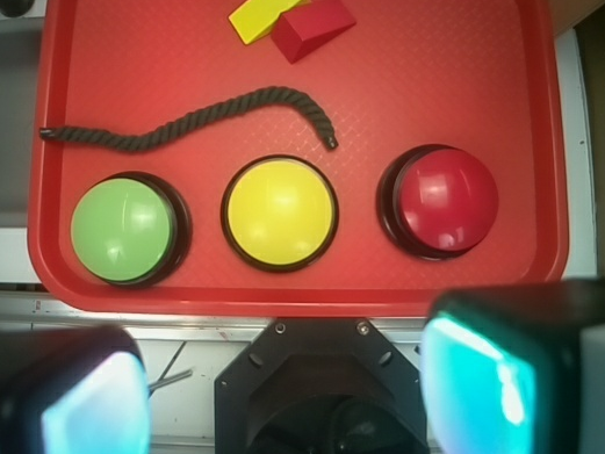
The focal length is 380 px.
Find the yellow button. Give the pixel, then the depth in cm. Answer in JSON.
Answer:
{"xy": [280, 214], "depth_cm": 26.0}

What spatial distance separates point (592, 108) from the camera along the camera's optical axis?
13.05 inches

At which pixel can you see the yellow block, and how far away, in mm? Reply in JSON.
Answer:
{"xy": [266, 6], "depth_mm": 287}

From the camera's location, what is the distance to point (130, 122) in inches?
11.48

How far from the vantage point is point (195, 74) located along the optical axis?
0.295 metres

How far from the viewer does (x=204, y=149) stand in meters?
0.293

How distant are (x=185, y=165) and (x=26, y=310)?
0.564ft

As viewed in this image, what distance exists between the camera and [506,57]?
313 millimetres

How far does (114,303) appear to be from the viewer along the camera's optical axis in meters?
0.278

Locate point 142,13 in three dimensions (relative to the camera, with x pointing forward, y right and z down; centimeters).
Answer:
(29.5, -13.1, -17.5)

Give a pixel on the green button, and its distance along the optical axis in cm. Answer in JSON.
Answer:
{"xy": [124, 230], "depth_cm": 25.5}

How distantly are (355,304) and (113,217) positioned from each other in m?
0.183

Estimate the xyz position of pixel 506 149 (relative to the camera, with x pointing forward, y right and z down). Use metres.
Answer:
(0.310, 0.167, -0.063)

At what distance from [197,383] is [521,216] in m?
0.288

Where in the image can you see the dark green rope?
(189, 124)

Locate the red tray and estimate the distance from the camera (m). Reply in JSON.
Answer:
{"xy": [458, 34], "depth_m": 0.311}

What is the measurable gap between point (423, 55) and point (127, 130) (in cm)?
24.7

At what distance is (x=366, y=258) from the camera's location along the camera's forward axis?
299 mm

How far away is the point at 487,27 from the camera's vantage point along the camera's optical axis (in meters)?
0.313
